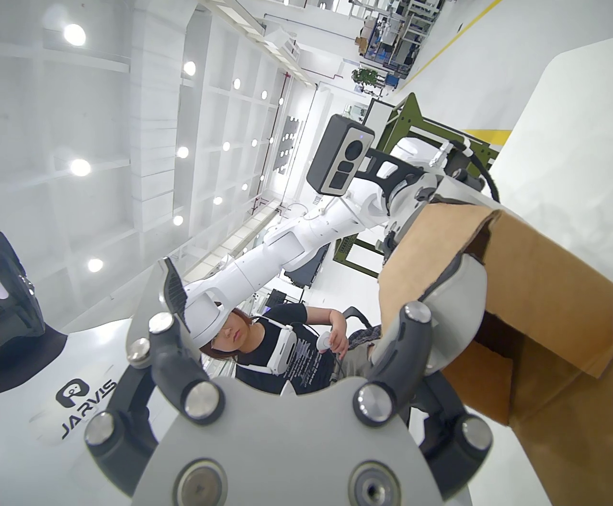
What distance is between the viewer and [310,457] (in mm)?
48

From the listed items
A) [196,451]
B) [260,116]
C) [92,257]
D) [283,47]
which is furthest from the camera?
[260,116]

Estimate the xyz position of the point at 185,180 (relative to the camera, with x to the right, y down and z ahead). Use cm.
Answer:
(-235.4, -116.7, 459.3)

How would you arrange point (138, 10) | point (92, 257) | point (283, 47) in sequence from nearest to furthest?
point (138, 10), point (92, 257), point (283, 47)

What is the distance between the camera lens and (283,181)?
6.525 metres

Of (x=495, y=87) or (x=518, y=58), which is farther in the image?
(x=495, y=87)

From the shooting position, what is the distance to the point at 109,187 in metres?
3.552

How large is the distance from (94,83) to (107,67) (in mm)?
289

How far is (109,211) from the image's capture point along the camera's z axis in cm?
368.3

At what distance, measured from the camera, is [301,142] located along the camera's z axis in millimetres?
6000

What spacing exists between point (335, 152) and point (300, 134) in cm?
635.0

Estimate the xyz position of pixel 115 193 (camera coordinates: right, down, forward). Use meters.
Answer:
(-3.082, -0.737, 3.678)

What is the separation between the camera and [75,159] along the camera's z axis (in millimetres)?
3000

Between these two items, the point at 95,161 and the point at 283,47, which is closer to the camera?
the point at 95,161

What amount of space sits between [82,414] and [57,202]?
166.03 inches

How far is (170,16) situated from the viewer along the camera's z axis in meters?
3.133

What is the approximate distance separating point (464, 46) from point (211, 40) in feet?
12.655

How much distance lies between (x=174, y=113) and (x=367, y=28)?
11.587 feet

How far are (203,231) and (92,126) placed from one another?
9.361 ft

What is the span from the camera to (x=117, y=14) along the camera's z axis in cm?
272.7

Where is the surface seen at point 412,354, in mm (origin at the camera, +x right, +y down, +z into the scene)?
(32, 33, 64)

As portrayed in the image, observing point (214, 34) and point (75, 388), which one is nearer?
point (75, 388)

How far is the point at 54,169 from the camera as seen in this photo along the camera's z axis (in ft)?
9.208
